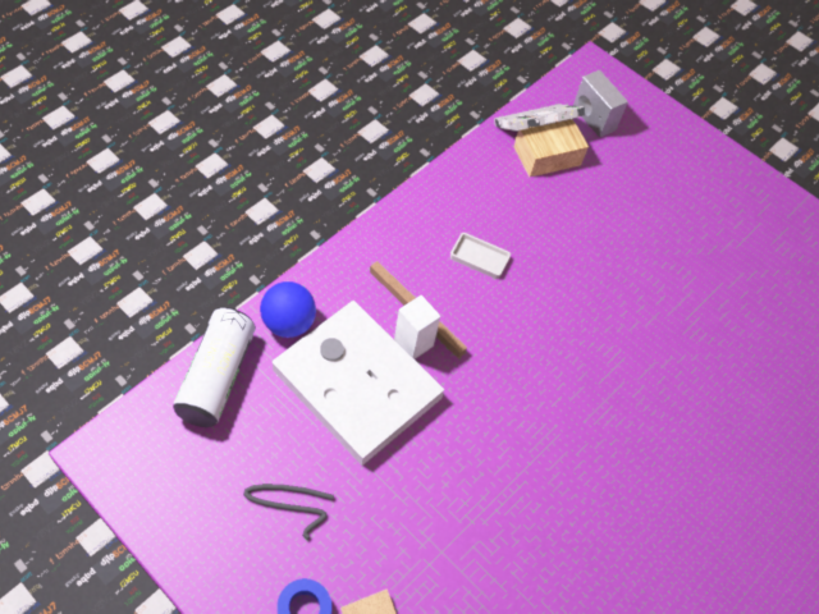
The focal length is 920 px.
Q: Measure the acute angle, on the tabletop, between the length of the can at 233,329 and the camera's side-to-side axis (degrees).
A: about 75°
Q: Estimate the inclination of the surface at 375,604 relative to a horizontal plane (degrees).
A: about 16°
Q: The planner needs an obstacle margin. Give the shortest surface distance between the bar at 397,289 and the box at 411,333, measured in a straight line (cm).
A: about 1.0cm
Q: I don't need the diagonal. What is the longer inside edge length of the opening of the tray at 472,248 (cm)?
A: about 6.5cm
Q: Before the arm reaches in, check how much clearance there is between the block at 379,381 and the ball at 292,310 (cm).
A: about 0.6cm
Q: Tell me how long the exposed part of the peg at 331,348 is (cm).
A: about 0.7cm
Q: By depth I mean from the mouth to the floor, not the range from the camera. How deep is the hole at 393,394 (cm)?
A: about 0.7cm
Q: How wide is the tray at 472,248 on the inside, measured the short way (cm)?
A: about 3.5cm
